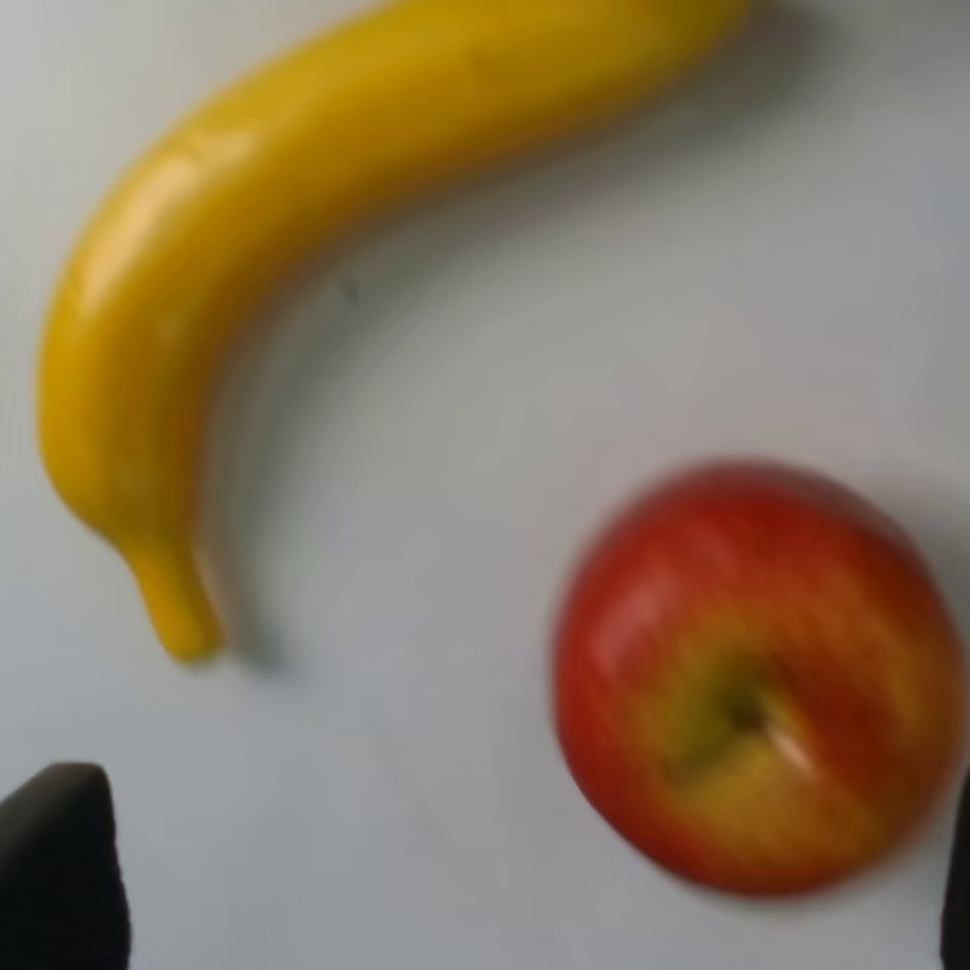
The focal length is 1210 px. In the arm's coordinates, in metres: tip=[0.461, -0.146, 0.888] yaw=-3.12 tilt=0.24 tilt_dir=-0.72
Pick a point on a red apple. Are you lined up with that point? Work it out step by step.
Red apple: pixel (762, 675)
Where the gripper would land: (615, 514)
Error right in the picture ≈ 0.027 m
Error up in the picture ≈ -0.024 m
Picture right, in the arm's axes = (cos(yaw), sin(yaw)) = (cos(-3.12), sin(-3.12)) = (-1.000, -0.022)
Picture up, in the arm's axes = (-sin(yaw), cos(yaw)) = (0.022, -1.000)
Move = error right × picture right + error up × picture up = 0.027 × (-1.000, -0.022) + (-0.024) × (0.022, -1.000) = (-0.028, 0.023) m
New position = tip + move = (0.461, -0.146) + (-0.028, 0.023) = (0.433, -0.123) m
Distance to move = √((-0.028)² + 0.023²) = 0.036 m
Lined up (within 0.02 m)? 0.036 ≥ 0.02, so no
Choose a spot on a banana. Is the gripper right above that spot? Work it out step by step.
Banana: pixel (285, 225)
Where the gripper would land: (615, 514)
Error right in the picture ≈ -0.074 m
Error up in the picture ≈ 0.054 m
Picture right, in the arm's axes = (cos(yaw), sin(yaw)) = (cos(-3.12), sin(-3.12)) = (-1.000, -0.022)
Picture up, in the arm's axes = (-sin(yaw), cos(yaw)) = (0.022, -1.000)
Move = error right × picture right + error up × picture up = -0.074 × (-1.000, -0.022) + 0.054 × (0.022, -1.000) = (0.075, -0.052) m
New position = tip + move = (0.461, -0.146) + (0.075, -0.052) = (0.536, -0.198) m
Distance to move = √(0.075² + (-0.052)²) = 0.091 m
Lined up (within 0.02 m)? 0.091 ≥ 0.02, so no
